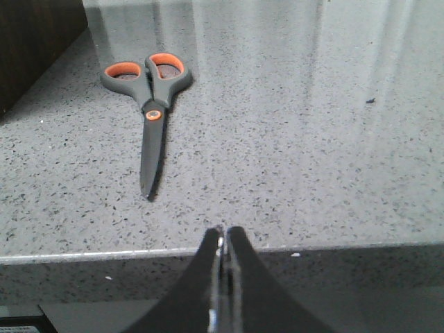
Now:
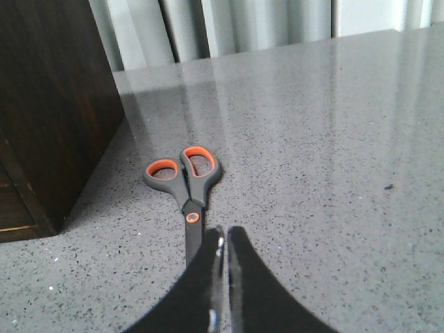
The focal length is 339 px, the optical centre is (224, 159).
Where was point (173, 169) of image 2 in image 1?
[136, 73]
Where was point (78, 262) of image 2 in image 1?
[15, 152]
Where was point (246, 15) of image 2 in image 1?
out of view
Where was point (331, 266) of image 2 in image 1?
[302, 166]
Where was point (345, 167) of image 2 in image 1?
[325, 82]
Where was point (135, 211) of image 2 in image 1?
[88, 109]
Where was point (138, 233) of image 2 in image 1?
[89, 129]
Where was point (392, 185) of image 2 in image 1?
[374, 100]
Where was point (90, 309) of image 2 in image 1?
[23, 194]
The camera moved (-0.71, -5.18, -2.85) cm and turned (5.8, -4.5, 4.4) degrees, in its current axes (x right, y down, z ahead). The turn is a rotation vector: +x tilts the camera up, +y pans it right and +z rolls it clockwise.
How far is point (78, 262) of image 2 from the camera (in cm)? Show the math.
Match in image 1: (15, 152)
Lens distortion: small
With the camera's turn undone = (15, 152) rotated by (-5.8, 4.5, -4.4) degrees = (50, 200)
Shift in y = 200 − 262 = -62 px
Pixels from centre = 200 − 159 = 41 px
Depth = (focal length × move down − pixels from centre × move ahead) / shift = (339 × (-5.18) − 41 × (-2.85)) / (-62) = (-1756.02 − (-116.85)) / (-62) = -1639.17 / (-62) = 26.4 cm
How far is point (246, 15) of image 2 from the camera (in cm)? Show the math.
Match in image 1: out of view, so can't triangulate
Estimated depth ≈ 70.5 cm
